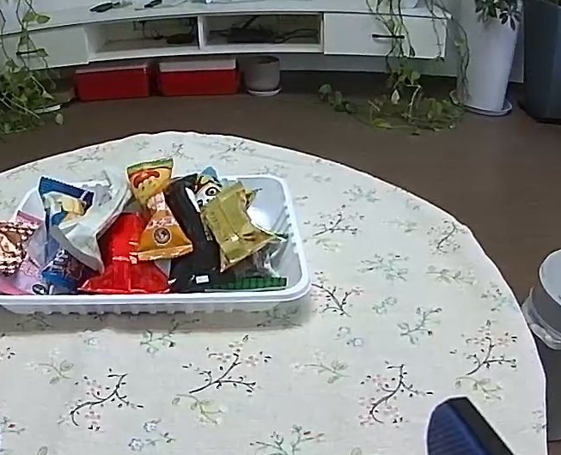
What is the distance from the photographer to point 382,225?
1.687 feet

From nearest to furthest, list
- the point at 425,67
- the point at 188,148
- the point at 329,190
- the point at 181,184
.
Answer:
the point at 181,184
the point at 329,190
the point at 188,148
the point at 425,67

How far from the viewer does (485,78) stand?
2049mm

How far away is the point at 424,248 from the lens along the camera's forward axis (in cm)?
48.1

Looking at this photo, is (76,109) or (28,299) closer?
(28,299)

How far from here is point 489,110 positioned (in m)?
2.125

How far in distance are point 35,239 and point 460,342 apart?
0.365 metres

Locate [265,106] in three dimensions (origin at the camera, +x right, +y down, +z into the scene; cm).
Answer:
(-5.3, -48.9, 210.0)

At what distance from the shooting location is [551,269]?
727 mm

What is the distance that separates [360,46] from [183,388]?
1889mm

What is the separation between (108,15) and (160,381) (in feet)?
6.609

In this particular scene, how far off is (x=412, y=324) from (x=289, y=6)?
1861 millimetres

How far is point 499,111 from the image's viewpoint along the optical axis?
213.9 centimetres

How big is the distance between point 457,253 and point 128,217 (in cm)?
29.7

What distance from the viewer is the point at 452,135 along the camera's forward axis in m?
1.922

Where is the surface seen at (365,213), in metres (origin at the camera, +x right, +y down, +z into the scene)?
(0.087, -0.015, 0.531)

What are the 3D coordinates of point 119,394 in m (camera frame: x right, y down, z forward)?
(-0.107, 0.113, 0.330)

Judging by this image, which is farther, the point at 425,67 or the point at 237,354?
the point at 425,67

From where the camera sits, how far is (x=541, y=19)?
1886mm

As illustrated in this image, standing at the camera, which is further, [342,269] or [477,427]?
[342,269]

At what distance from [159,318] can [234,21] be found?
6.594 ft

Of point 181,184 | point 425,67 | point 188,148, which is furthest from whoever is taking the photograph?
point 425,67

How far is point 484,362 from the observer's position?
0.358 m
